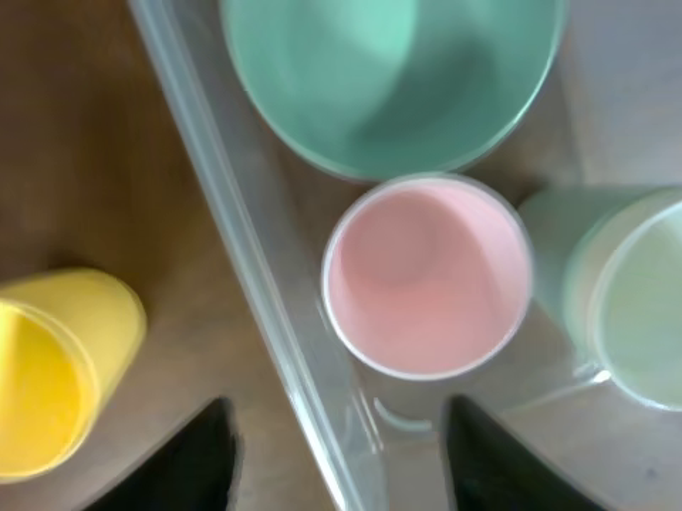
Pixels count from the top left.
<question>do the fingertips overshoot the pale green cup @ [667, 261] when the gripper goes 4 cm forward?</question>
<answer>nope</answer>
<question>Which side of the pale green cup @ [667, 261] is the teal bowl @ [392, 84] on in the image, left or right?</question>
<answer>left</answer>
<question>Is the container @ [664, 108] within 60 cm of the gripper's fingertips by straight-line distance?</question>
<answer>yep</answer>
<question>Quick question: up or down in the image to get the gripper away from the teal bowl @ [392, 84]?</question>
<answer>down</answer>
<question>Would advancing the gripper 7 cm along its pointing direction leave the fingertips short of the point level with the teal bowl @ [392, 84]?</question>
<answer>yep</answer>
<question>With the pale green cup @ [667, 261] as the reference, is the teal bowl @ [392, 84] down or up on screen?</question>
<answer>up</answer>
